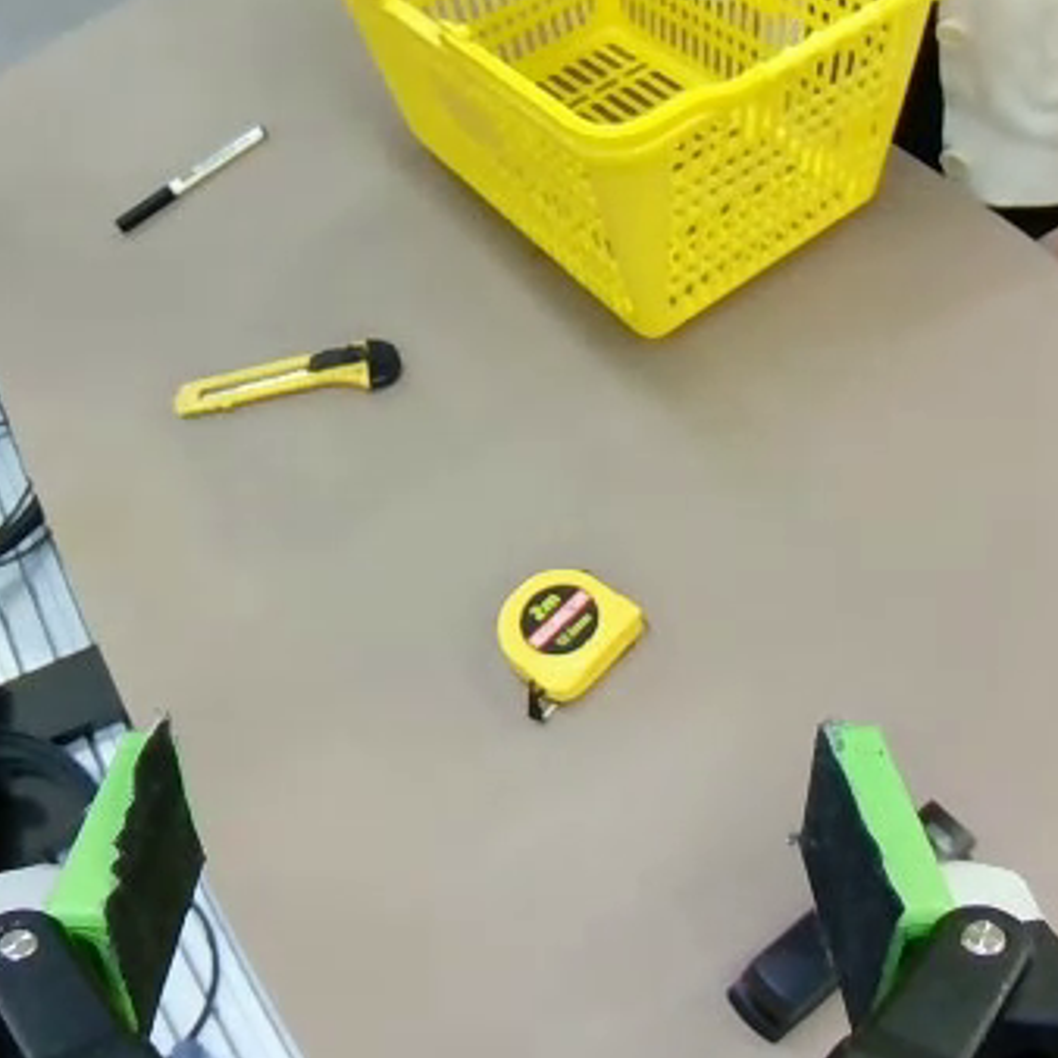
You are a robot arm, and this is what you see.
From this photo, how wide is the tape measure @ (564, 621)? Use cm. 6.0
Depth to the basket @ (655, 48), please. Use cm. 81.6
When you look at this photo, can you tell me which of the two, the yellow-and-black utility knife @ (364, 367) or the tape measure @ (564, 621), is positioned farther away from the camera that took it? yellow-and-black utility knife
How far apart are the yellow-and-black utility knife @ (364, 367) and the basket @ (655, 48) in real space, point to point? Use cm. 34.4
